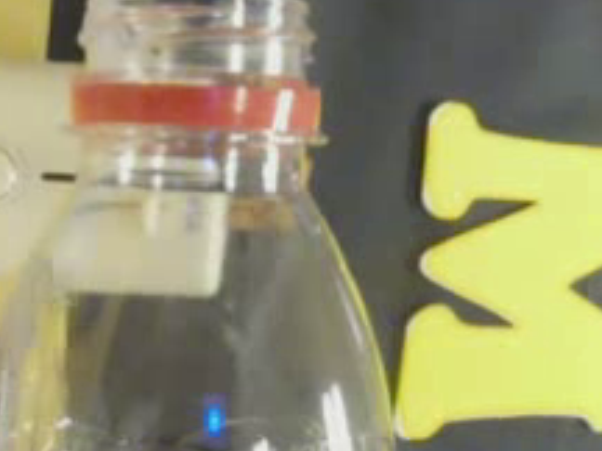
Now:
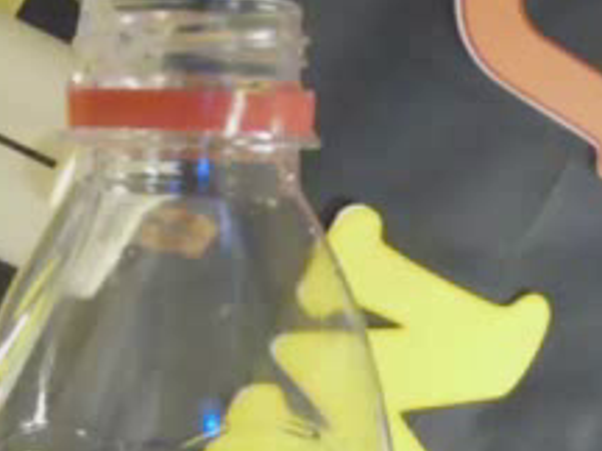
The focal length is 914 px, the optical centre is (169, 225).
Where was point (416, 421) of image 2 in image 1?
[589, 290]
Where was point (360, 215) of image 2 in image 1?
[451, 111]
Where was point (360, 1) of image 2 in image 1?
out of view
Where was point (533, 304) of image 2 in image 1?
out of view
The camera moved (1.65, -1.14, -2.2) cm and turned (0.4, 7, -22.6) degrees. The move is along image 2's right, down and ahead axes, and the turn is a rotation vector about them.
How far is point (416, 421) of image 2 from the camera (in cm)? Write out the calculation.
In image 1: (589, 290)
Lens distortion: too large to triangulate
Estimated depth ~ 93.1 cm
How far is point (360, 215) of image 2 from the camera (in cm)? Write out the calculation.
In image 1: (451, 111)
Lens distortion: too large to triangulate
Estimated depth ~ 88.0 cm
